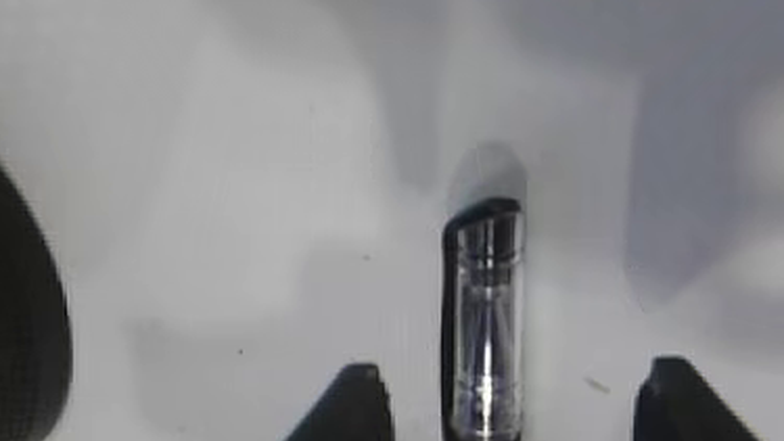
Query: what's the side-to-side gap from the fingers to the pen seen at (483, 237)
[cm] Just the number. Positive means left.
Result: 0.2
Query: Would a 1.1 cm advance of the TCP along its approach vector fall short of the pen? True or false?
Result: true
